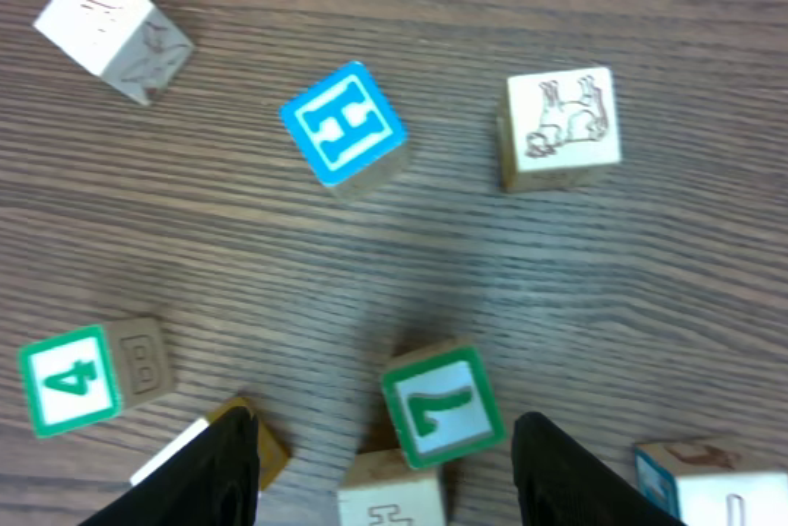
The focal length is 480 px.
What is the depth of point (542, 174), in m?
0.14
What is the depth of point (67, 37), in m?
0.15
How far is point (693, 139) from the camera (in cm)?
16.3
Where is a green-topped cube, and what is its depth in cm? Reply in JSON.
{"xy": [435, 380], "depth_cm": 13.6}
